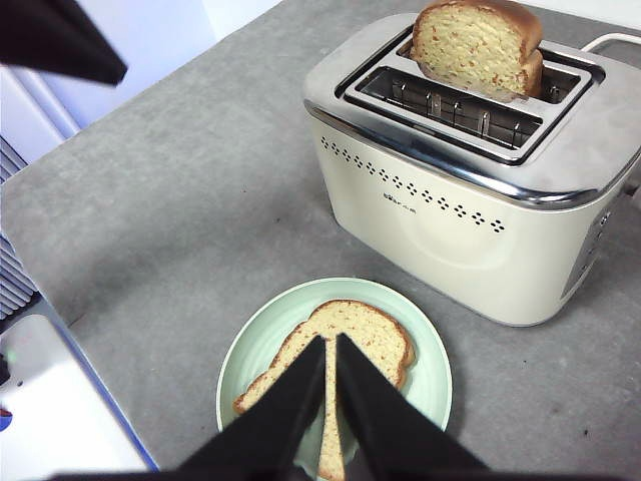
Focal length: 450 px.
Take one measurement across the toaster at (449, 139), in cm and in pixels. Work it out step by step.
Physical size: about 25.2 cm
Opposite edges: (309, 74), (609, 215)
Apparent size = sqrt((609 - 309)^2 + (215 - 74)^2) = 331 px
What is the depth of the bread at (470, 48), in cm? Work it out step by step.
Physical size: about 10.2 cm
Opposite edges: (412, 48), (536, 48)
Apparent size = 536 - 412 = 124 px
Distance = focal length * physical size / apparent size = 450 * 10.2 / 124 = 37.0 cm
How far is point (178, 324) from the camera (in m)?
0.479
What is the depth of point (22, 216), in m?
0.635
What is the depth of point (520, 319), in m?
0.379
